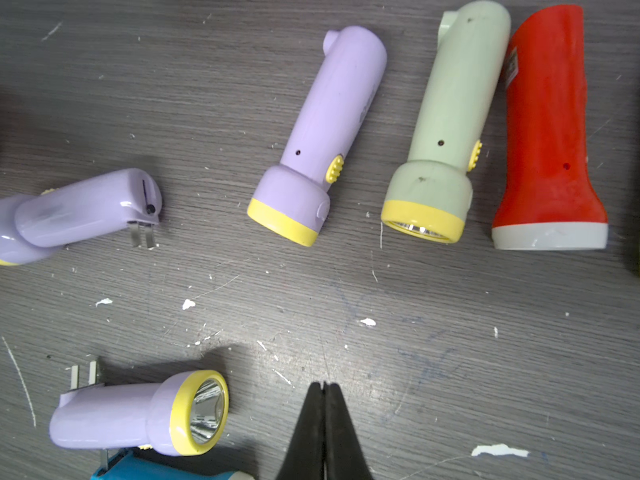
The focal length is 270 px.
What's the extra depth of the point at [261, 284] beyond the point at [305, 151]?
5 centimetres

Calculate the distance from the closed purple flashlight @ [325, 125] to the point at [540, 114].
11 centimetres

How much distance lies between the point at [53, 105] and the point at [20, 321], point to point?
18 centimetres

